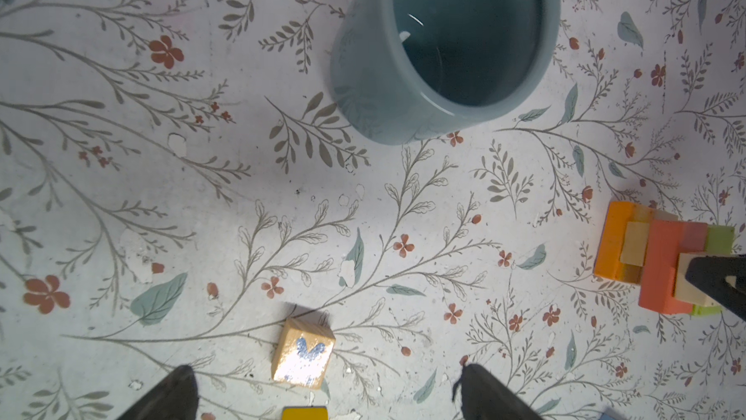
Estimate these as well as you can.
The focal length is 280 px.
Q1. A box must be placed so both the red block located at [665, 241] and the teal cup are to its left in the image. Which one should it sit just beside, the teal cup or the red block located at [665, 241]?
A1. the red block

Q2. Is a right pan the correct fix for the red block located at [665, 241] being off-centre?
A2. yes

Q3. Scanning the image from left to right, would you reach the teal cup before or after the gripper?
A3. after

